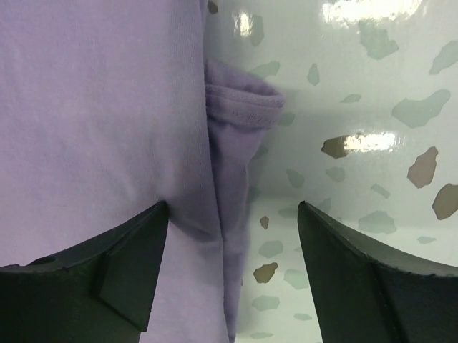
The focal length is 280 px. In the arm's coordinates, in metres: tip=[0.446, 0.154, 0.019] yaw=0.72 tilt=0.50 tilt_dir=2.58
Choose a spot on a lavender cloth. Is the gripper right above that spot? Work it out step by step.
Lavender cloth: pixel (119, 123)
Spot straight below the gripper: (232, 209)
Offset right in the picture ≈ -0.053 m
Offset up in the picture ≈ 0.045 m
Picture right, in the arm's axes = (cos(yaw), sin(yaw)) = (cos(0.72), sin(0.72)) = (0.752, 0.659)
Picture up, in the arm's axes = (-sin(yaw), cos(yaw)) = (-0.659, 0.752)
Move = offset right × picture right + offset up × picture up = -0.053 × (0.752, 0.659) + 0.045 × (-0.659, 0.752) = (-0.070, -0.001) m
Goal = tip + move = (0.446, 0.154) + (-0.070, -0.001) = (0.376, 0.153) m
Length of the move = √((-0.070)² + (-0.001)²) = 0.070 m
Lined up (within 0.02 m)? 0.070 ≥ 0.02, so no
